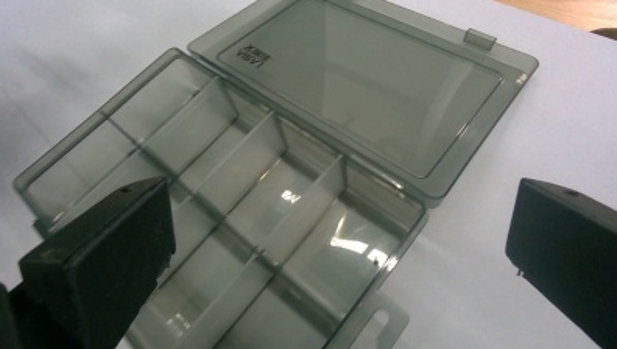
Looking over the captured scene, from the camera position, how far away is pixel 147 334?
188mm

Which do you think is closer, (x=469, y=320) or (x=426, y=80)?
(x=469, y=320)

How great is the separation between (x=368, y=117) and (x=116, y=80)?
0.705ft

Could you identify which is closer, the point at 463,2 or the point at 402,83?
the point at 402,83

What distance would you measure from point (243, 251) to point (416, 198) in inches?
4.10

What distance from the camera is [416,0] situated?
0.895 feet

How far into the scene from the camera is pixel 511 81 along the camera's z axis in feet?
0.739

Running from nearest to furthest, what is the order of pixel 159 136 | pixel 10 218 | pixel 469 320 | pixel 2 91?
pixel 469 320 < pixel 159 136 < pixel 10 218 < pixel 2 91

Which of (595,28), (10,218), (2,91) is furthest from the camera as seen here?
(2,91)

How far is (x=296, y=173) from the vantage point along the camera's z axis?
0.217m

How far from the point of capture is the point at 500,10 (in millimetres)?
255

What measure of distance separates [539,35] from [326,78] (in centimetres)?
15.6

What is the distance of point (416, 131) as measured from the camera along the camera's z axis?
22.0cm

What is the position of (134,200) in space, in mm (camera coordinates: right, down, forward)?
(-38, 6, 74)

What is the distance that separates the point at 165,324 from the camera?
0.618 ft

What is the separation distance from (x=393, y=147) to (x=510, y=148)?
0.229 feet

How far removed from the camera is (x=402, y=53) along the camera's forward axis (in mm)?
251

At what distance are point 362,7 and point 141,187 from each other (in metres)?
0.257

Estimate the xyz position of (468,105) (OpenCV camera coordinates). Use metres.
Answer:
(0.105, -0.046, 0.223)

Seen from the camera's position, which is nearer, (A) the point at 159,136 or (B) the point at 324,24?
(A) the point at 159,136

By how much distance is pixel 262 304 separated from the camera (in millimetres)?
184

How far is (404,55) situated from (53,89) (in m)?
0.295

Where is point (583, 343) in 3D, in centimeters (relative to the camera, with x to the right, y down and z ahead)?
(12.8, 7.9, 15.9)
